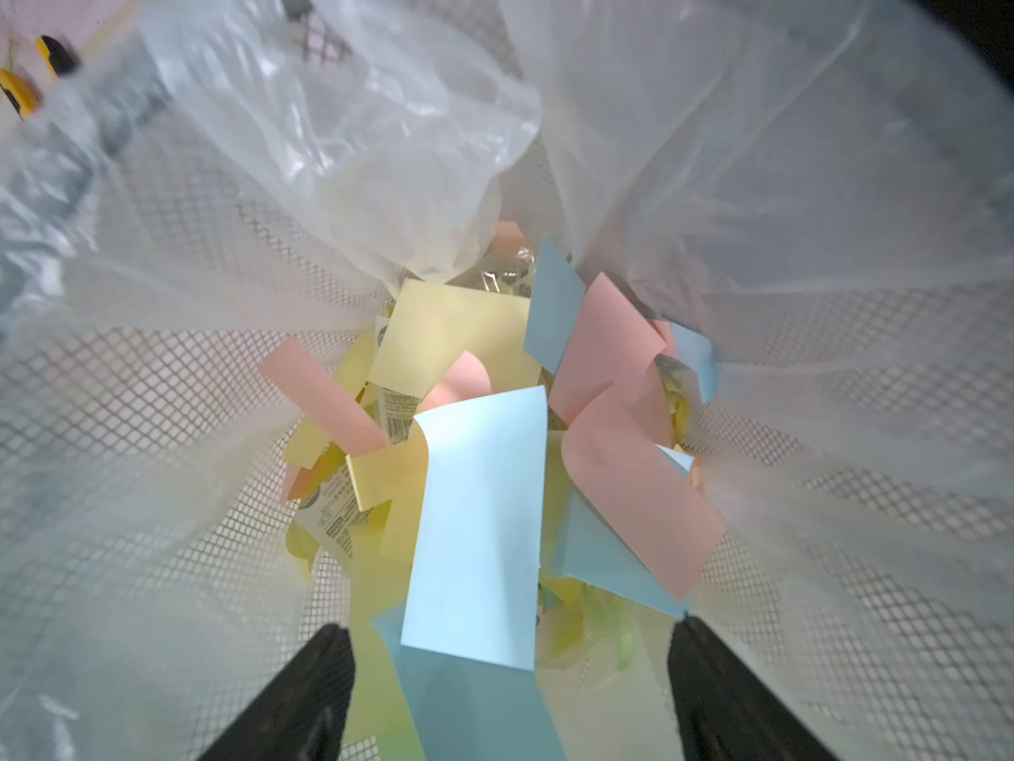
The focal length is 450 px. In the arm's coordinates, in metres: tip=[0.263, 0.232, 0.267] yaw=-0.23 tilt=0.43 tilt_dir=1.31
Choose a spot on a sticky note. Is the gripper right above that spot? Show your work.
Sticky note: pixel (474, 576)
Going straight down, the gripper lands at: (507, 568)
Error right in the picture ≈ -0.010 m
Error up in the picture ≈ -0.005 m
Picture right, in the arm's axes = (cos(yaw), sin(yaw)) = (cos(-0.23), sin(-0.23)) = (0.974, -0.228)
Picture up, in the arm's axes = (-sin(yaw), cos(yaw)) = (0.228, 0.974)
Move = error right · picture right + error up · picture up = -0.010 · (0.974, -0.228) + (-0.005) · (0.228, 0.974) = (-0.011, -0.003) m
Goal = tip + move = (0.263, 0.232) + (-0.011, -0.003) = (0.252, 0.229) m
Length of the move = √((-0.011)² + (-0.003)²) = 0.011 m
Lined up (within 0.02 m)? 0.011 < 0.02, so yes
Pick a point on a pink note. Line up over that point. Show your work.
Pink note: pixel (625, 477)
Going straight down, the gripper lands at: (507, 568)
Error right in the picture ≈ 0.051 m
Error up in the picture ≈ 0.014 m
Picture right, in the arm's axes = (cos(yaw), sin(yaw)) = (cos(-0.23), sin(-0.23)) = (0.974, -0.228)
Picture up, in the arm's axes = (-sin(yaw), cos(yaw)) = (0.228, 0.974)
Move = error right · picture right + error up · picture up = 0.051 · (0.974, -0.228) + 0.014 · (0.228, 0.974) = (0.053, 0.002) m
Goal = tip + move = (0.263, 0.232) + (0.053, 0.002) = (0.316, 0.234) m
Length of the move = √(0.053² + 0.002²) = 0.053 m
Lined up before moving (within 0.02 m)? 0.053 ≥ 0.02, so no
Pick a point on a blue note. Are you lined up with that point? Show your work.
Blue note: pixel (559, 286)
Going straight down, the gripper lands at: (507, 568)
Error right in the picture ≈ 0.023 m
Error up in the picture ≈ 0.090 m
Picture right, in the arm's axes = (cos(yaw), sin(yaw)) = (cos(-0.23), sin(-0.23)) = (0.974, -0.228)
Picture up, in the arm's axes = (-sin(yaw), cos(yaw)) = (0.228, 0.974)
Move = error right · picture right + error up · picture up = 0.023 · (0.974, -0.228) + 0.090 · (0.228, 0.974) = (0.043, 0.082) m
Goal = tip + move = (0.263, 0.232) + (0.043, 0.082) = (0.306, 0.314) m
Length of the move = √(0.043² + 0.082²) = 0.093 m
Lined up (within 0.02 m)? 0.093 ≥ 0.02, so no
